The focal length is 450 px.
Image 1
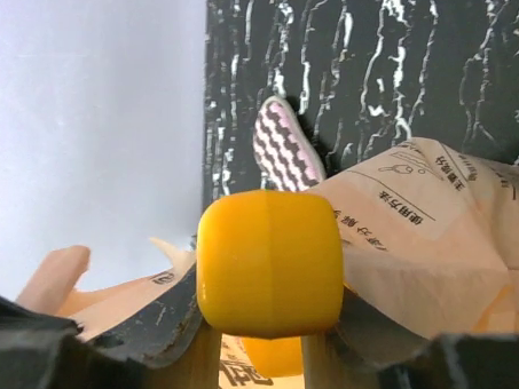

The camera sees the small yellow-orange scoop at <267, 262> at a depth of 8.0 centimeters.
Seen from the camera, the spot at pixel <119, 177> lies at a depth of 75.2 centimeters.
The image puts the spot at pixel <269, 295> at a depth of 8.0 centimeters.
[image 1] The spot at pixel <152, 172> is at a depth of 77.1 centimeters.
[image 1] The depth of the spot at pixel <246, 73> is 56.3 centimeters.
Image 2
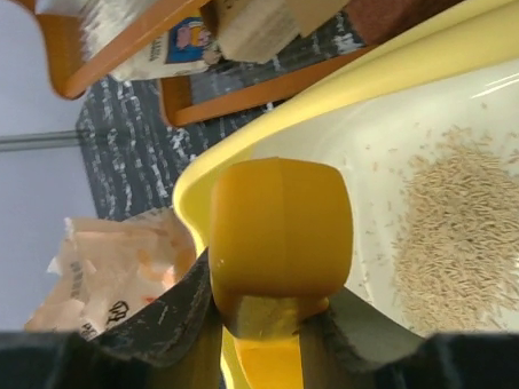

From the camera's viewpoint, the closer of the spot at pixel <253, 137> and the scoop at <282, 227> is the scoop at <282, 227>.
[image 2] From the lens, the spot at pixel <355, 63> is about 23.6 centimeters away.
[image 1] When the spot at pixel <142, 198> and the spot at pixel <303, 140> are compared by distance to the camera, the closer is the spot at pixel <303, 140>.
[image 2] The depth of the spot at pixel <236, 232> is 8.1 centimeters.
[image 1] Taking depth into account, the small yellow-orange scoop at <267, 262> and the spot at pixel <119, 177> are 71.3 centimeters apart.
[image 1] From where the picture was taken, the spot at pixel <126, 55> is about 67.8 centimeters away.
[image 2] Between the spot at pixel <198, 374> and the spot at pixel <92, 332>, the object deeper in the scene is the spot at pixel <92, 332>.
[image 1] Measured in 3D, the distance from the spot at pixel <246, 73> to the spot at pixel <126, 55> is 22.4 centimeters.
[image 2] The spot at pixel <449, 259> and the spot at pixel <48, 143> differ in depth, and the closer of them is the spot at pixel <449, 259>.
